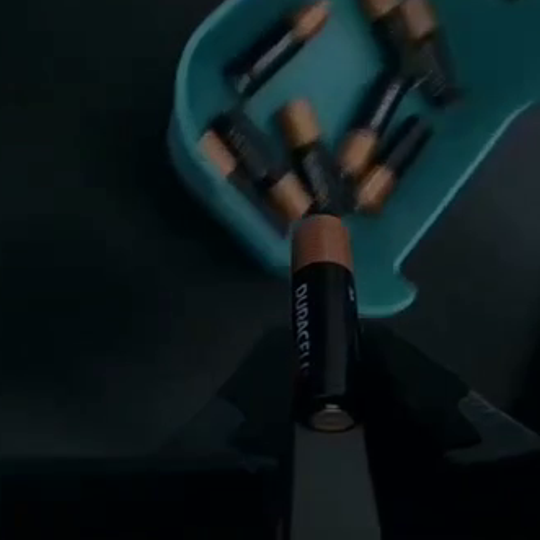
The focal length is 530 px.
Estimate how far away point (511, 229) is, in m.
0.268
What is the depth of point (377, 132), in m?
0.223
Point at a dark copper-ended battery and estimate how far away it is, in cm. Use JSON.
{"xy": [325, 325], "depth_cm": 9.5}
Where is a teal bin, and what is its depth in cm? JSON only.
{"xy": [517, 36], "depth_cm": 22.1}
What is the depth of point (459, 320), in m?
0.254
